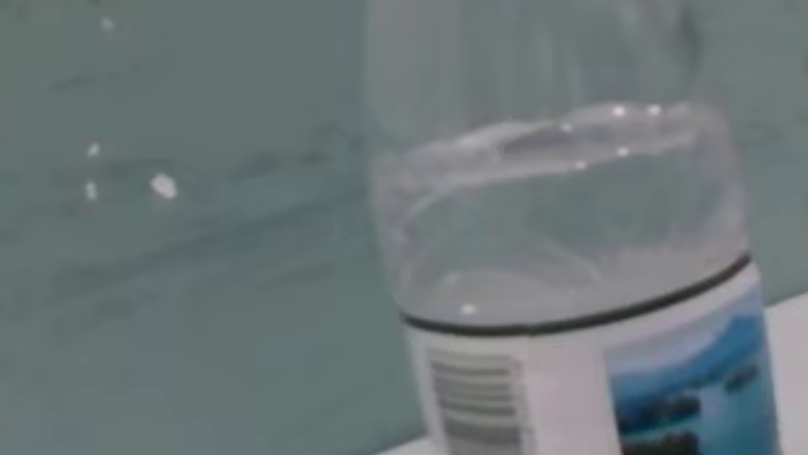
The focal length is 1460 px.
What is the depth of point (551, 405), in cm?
24.4
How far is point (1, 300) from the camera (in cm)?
50.6
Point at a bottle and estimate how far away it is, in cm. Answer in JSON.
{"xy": [558, 195], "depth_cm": 23.8}
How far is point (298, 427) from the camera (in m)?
0.567
